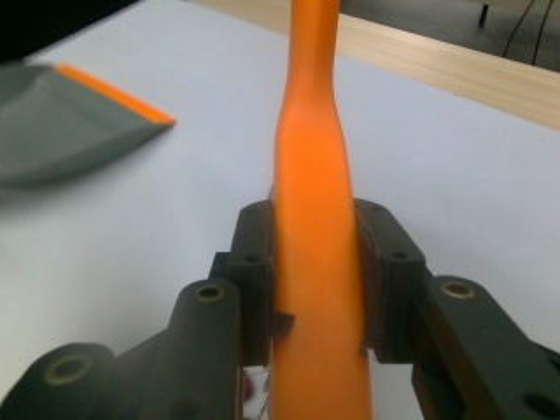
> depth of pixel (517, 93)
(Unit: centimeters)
31.3 cm
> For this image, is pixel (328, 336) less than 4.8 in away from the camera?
Yes
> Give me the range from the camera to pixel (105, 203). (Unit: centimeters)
26.0 cm
